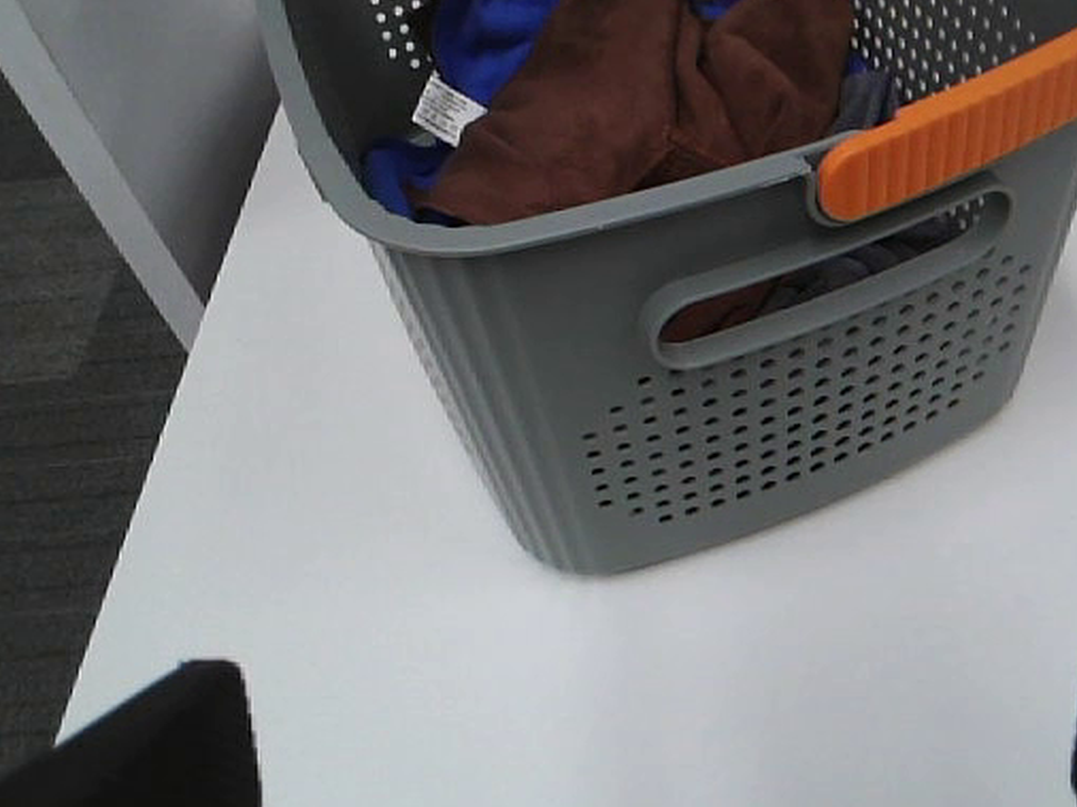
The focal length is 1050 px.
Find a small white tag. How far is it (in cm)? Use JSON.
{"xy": [443, 107], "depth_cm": 55.5}
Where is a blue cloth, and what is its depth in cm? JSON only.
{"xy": [482, 26], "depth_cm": 56.4}
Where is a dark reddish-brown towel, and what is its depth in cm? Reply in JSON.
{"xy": [641, 86], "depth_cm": 48.2}
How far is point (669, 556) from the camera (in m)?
0.422
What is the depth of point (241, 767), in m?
0.117
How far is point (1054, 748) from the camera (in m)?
0.366
